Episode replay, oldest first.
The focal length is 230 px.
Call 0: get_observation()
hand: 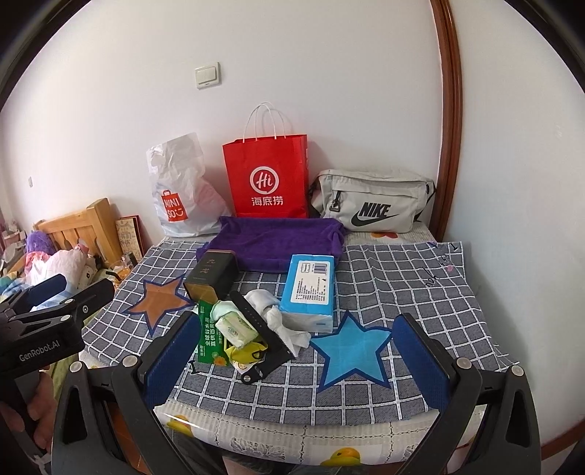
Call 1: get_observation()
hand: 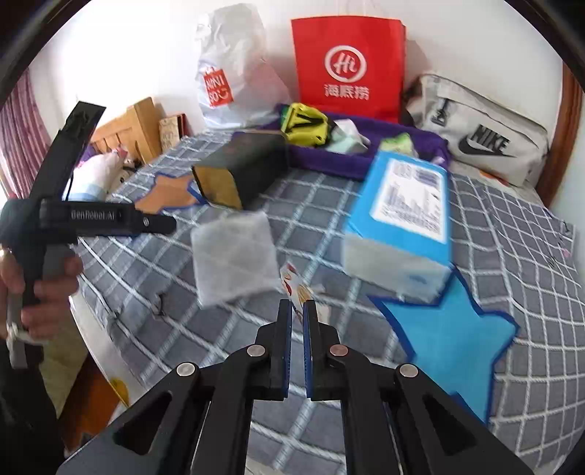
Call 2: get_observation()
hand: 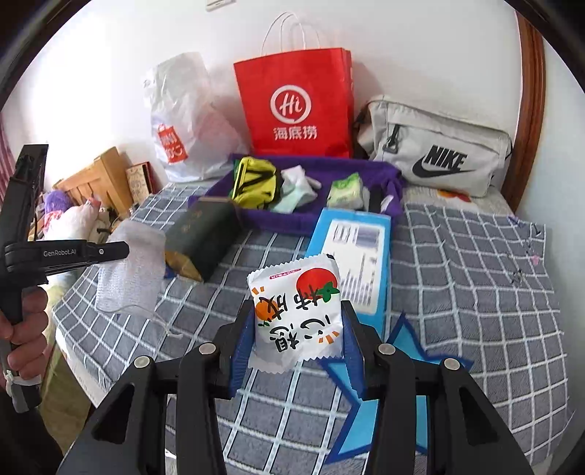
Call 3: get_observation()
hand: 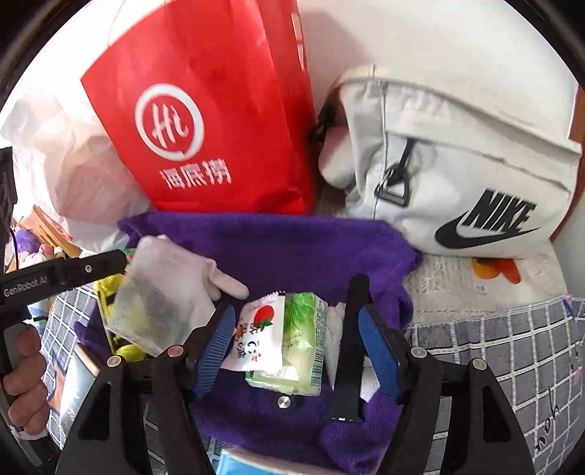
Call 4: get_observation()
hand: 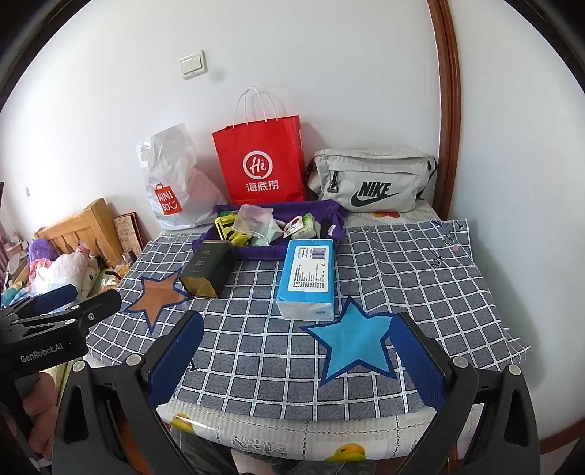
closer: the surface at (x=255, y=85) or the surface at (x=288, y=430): the surface at (x=288, y=430)
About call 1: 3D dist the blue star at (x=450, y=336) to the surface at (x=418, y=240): 3.5 in
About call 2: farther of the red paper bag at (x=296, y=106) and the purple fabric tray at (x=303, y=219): the red paper bag
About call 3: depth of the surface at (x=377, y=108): 5.9 in
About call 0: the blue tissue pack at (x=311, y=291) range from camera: 15.5 in
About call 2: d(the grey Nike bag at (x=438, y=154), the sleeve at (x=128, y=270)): 20.6 in
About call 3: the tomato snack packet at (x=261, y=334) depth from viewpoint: 6.3 in
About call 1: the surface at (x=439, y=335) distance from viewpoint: 5.9 in
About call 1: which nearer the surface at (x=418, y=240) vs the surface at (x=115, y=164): the surface at (x=418, y=240)
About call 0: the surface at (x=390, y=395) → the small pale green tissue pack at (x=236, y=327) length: 10.3 in
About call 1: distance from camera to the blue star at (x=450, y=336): 5.8 in
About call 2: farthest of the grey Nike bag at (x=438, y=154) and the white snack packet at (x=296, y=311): the grey Nike bag
